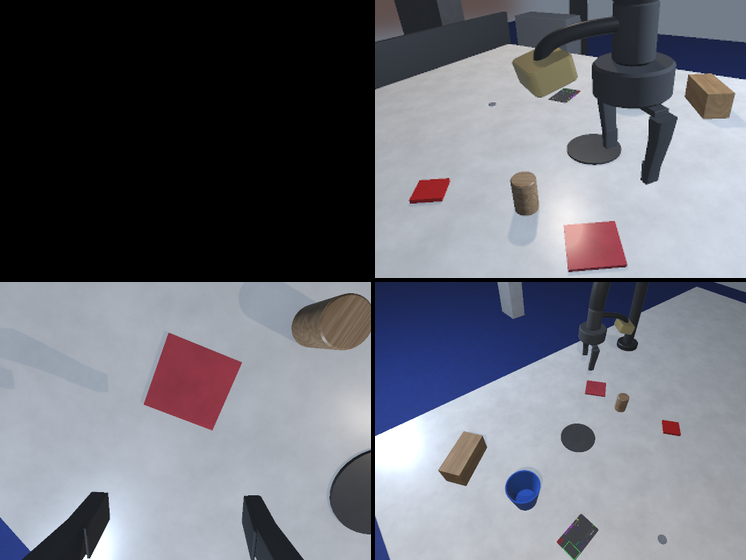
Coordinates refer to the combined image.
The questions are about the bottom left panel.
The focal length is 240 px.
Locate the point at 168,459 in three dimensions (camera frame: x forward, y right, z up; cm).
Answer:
(25.8, -1.7, -4.0)

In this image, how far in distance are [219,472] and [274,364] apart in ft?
0.409

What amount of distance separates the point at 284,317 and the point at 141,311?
0.420ft

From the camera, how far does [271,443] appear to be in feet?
0.799

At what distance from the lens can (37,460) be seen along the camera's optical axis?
10.57 inches

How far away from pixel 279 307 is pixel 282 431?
117mm

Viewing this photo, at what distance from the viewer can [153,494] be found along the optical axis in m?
0.273

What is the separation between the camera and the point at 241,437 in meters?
0.244

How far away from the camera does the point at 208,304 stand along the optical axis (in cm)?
20.4

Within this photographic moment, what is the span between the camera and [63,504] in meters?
0.285

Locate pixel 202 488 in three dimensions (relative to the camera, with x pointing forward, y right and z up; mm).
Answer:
(266, 19, -73)

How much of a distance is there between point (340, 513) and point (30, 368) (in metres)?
0.350

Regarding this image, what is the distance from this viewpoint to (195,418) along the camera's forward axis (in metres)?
0.236

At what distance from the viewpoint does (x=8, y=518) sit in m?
0.296
